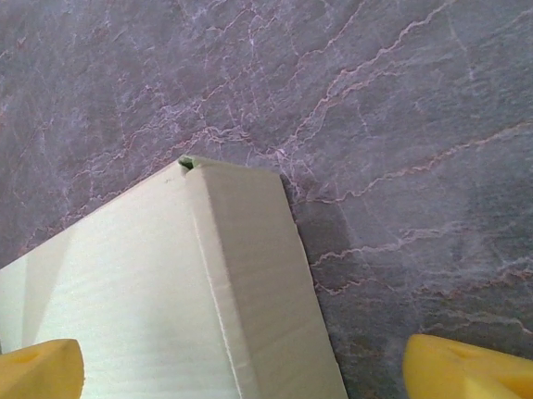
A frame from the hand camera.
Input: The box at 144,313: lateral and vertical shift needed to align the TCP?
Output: Left: 2.7cm, up: 0.4cm.
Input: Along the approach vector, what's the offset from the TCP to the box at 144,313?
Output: ~1.1cm.
